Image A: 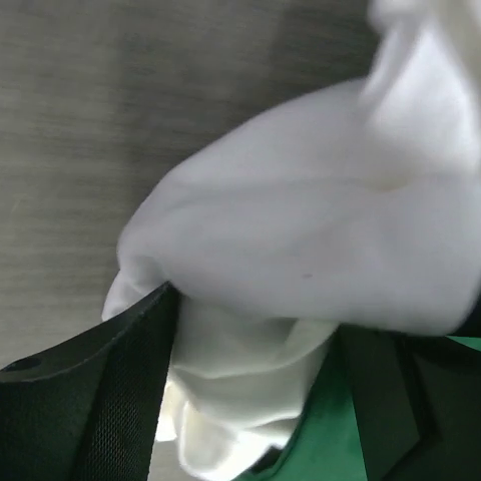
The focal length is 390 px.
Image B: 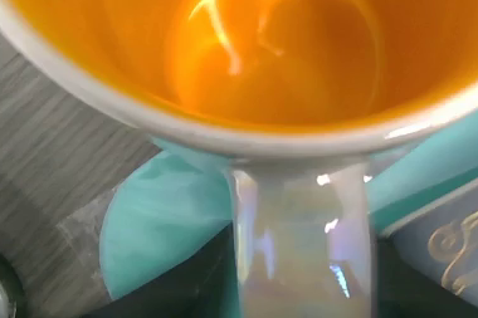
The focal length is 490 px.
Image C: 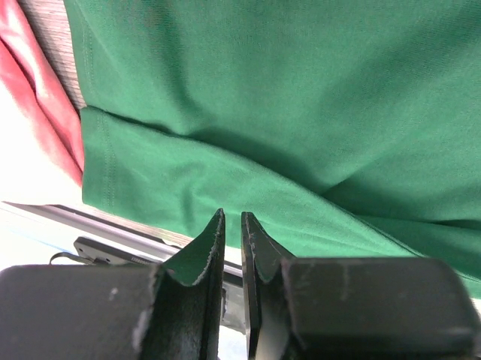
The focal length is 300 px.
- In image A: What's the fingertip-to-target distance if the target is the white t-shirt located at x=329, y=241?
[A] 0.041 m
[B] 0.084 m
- A
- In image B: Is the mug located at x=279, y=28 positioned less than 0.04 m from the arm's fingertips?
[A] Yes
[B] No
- B
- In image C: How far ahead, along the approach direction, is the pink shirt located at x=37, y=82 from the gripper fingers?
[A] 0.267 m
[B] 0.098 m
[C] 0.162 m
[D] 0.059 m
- B
